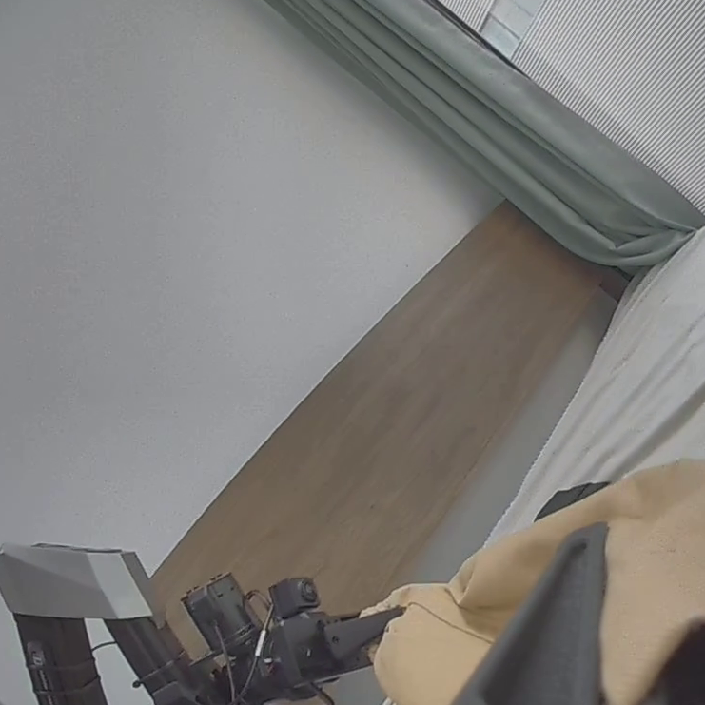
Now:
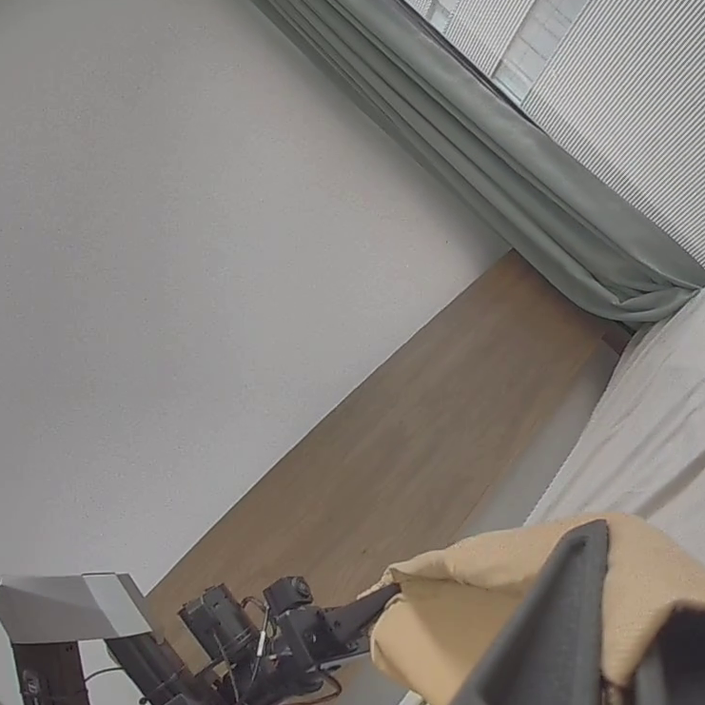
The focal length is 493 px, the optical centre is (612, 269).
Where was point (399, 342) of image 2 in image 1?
[395, 298]
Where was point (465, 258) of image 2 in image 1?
[458, 210]
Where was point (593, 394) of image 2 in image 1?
[592, 340]
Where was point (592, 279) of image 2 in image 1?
[586, 225]
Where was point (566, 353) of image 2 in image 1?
[564, 301]
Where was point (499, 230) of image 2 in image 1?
[492, 182]
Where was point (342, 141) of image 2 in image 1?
[327, 101]
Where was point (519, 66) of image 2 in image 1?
[505, 23]
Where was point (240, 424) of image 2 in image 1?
[241, 389]
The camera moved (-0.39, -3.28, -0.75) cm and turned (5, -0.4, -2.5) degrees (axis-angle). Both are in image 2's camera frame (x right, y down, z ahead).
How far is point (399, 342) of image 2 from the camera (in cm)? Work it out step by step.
In image 1: (395, 298)
Lens distortion: too large to triangulate
Estimated depth ≈ 118.5 cm
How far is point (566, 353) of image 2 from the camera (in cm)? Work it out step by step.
In image 1: (564, 301)
Lens distortion: small
Corrected for the turn = (564, 301) rotated by (-5, 0.4, 2.5) degrees = (565, 342)
Shift in y = 342 − 353 = -11 px
Pixels from centre = 342 − 269 = 73 px
Depth = (focal length × move down − pixels from centre × move ahead) / shift = (493 × (-3.28) − 73 × (-0.75)) / (-11) = (-1617.04 − (-54.75)) / (-11) = -1562.29 / (-11) = 142.0 cm
